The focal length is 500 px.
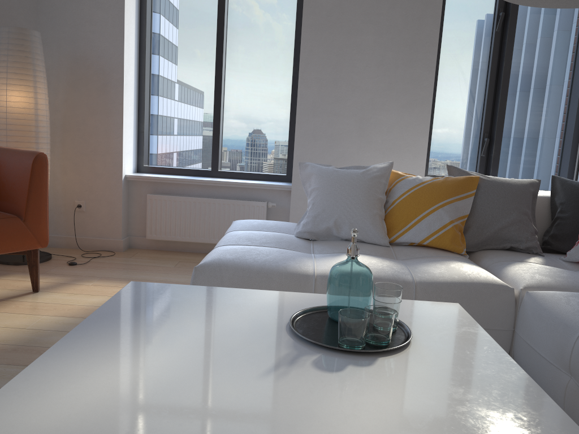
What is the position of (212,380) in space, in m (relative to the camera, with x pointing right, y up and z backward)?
(-0.16, -0.34, -1.03)

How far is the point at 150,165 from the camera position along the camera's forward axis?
4292mm

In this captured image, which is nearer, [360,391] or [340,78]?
[360,391]

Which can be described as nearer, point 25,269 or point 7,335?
point 7,335

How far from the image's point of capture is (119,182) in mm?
3857

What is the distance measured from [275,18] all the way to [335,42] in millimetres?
710

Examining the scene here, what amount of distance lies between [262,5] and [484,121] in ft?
6.73

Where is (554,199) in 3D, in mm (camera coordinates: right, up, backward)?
(1518, 99, -2874)

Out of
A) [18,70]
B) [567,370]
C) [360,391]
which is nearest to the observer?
[360,391]

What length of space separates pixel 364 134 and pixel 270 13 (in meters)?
1.31

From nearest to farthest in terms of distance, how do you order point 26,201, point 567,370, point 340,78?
point 567,370
point 26,201
point 340,78

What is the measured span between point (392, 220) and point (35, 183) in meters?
1.94

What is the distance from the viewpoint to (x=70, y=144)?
382cm

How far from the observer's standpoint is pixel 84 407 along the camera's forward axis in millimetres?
899

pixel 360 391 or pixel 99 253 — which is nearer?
pixel 360 391

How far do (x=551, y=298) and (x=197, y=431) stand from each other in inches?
60.9

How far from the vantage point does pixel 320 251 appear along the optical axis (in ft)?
8.17

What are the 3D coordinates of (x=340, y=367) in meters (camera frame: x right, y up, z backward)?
(0.11, -0.34, -1.13)

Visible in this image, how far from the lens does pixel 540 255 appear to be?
2618mm

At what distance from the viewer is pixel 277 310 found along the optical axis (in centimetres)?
147

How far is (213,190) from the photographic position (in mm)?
4000

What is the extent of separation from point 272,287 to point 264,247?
0.39 metres

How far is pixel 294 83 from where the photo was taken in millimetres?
4048
